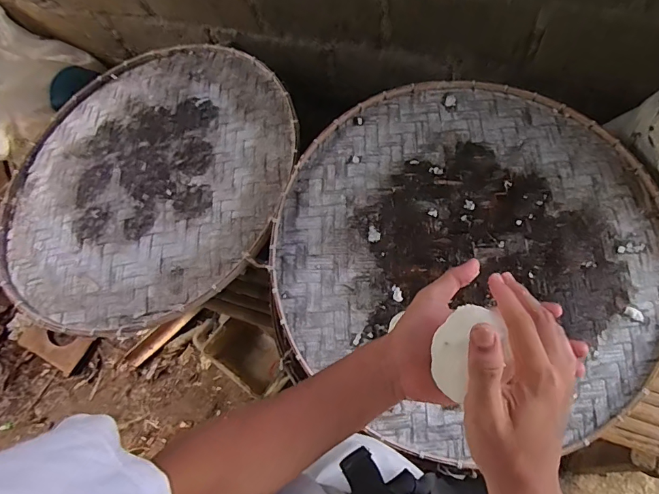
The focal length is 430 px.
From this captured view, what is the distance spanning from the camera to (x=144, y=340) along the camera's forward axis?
1513 millimetres

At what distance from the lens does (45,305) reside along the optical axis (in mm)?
929

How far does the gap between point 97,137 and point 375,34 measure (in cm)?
68.3

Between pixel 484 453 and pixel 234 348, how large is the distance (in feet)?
3.957

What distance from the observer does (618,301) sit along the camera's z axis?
70.1cm

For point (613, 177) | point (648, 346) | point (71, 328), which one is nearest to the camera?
point (648, 346)

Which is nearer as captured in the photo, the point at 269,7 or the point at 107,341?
the point at 269,7

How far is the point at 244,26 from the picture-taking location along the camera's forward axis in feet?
3.588

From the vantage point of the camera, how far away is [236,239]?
847 mm

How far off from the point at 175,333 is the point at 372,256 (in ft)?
3.186

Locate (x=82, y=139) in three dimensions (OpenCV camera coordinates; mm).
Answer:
(-572, -253, 1074)

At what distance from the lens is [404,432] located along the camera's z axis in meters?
0.690

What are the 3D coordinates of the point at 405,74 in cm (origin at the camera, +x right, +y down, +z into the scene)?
(19.3, -43.1, 107.1)

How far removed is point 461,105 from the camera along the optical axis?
2.879 ft

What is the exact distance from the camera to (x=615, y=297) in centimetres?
70.3

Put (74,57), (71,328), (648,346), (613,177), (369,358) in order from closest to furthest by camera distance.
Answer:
(369,358) → (648,346) → (613,177) → (71,328) → (74,57)

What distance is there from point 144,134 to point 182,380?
82.4cm

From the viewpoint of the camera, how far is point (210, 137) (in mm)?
955

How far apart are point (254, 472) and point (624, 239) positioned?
2.364 ft

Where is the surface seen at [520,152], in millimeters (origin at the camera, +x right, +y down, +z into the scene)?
(379, -187, 824)

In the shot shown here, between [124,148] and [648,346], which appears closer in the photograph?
[648,346]

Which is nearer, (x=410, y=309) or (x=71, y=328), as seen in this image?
(x=410, y=309)

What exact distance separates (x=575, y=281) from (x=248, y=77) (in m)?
0.815
